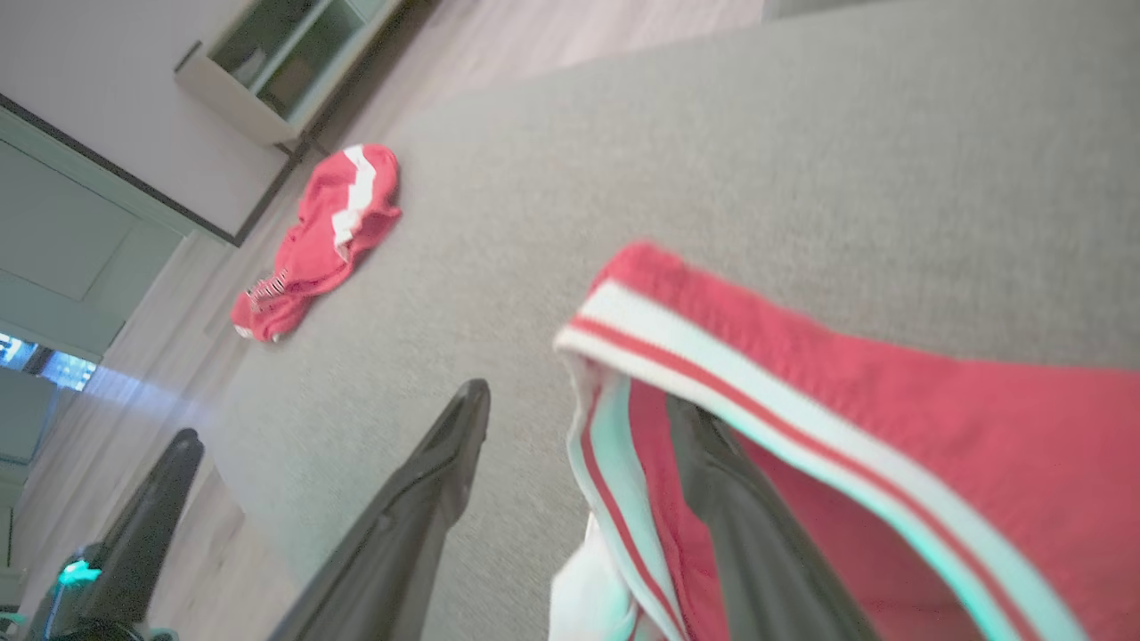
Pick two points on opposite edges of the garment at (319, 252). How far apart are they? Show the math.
Physical size ~ 23.1 cm
Edges: (267, 340), (384, 147)
Apparent size = sqrt((384 - 267)**2 + (340 - 147)**2) = 226 px
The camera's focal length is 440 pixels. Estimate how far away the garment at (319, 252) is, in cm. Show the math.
Depth = focal length * physical size / apparent size = 440 * 23.1 / 226 = 45.0 cm
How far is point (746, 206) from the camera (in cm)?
20.1
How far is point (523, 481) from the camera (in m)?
0.210
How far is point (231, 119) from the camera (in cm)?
164.8
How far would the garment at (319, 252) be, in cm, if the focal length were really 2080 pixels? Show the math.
Depth = focal length * physical size / apparent size = 2080 * 23.1 / 226 = 212.6 cm
